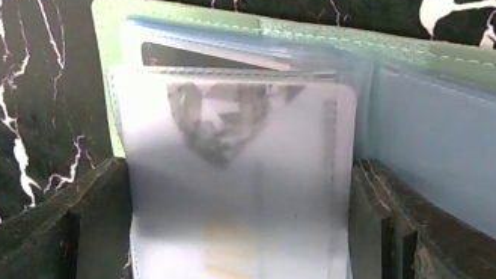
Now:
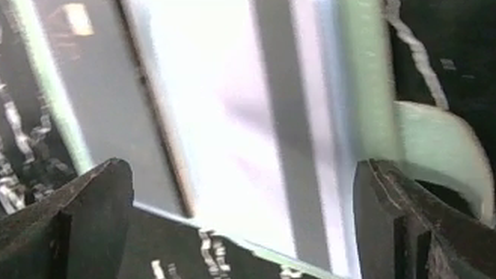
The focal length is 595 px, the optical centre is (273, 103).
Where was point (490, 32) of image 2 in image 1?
out of view
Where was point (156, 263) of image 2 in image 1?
out of view
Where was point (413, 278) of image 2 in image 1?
on the gripper
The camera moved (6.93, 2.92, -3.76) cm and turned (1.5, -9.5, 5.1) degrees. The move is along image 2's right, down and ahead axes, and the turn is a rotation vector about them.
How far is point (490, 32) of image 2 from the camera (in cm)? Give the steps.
Match in image 1: out of view, so can't triangulate
Depth ≈ 12.3 cm
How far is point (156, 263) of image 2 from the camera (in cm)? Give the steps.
Match in image 1: out of view, so can't triangulate
Depth ≈ 26.8 cm
